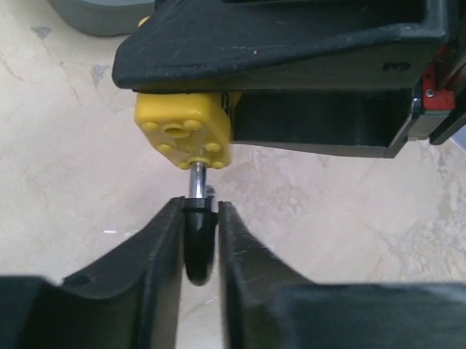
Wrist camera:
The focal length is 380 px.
Operator: How far do the arm's fingertips sit from the black-sleeved shackle at (x=197, y=240)?
[a] 1.8 cm
[b] 5.5 cm
[c] 1.1 cm
[d] 3.2 cm
Robot: d
Operator: sideways move needed to align with the yellow padlock at (x=183, y=131)?
Robot: 0.3 cm left.
